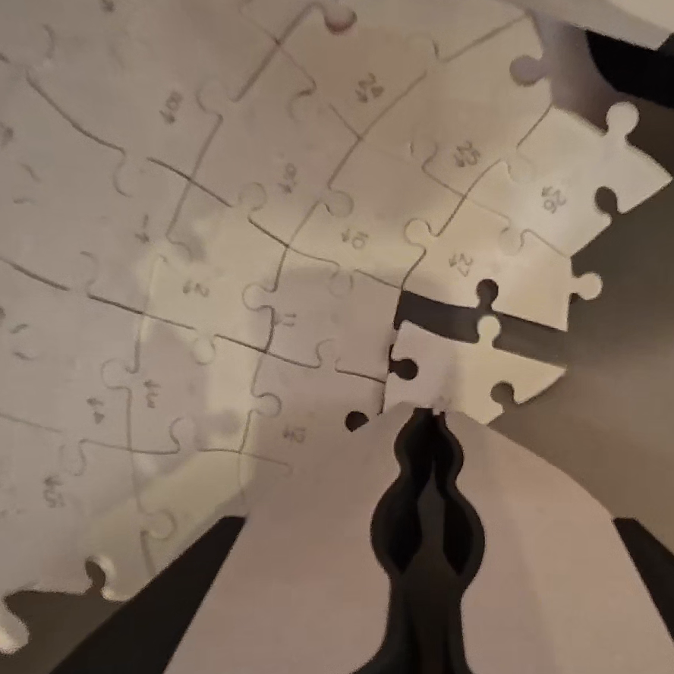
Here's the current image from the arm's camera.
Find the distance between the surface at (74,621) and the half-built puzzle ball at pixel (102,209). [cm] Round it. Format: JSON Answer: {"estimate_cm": 10}
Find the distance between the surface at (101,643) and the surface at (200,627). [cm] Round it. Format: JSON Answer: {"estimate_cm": 1}
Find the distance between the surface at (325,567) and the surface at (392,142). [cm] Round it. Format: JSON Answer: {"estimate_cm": 9}
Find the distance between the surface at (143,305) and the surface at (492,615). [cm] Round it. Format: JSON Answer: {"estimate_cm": 9}
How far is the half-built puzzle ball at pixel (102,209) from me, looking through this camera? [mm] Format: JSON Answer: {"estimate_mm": 113}
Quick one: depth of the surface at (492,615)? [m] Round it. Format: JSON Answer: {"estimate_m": 0.07}
